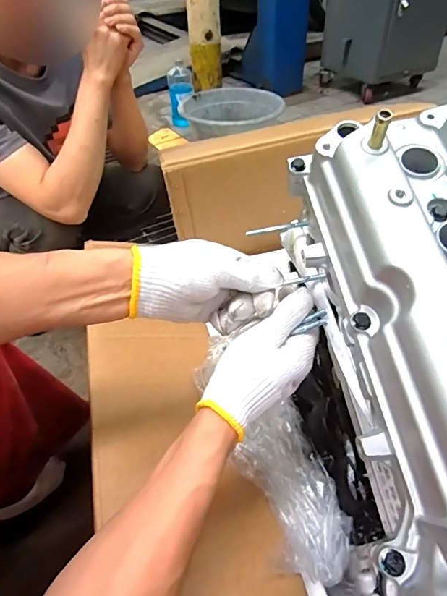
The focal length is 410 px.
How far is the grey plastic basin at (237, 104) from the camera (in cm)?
178.1
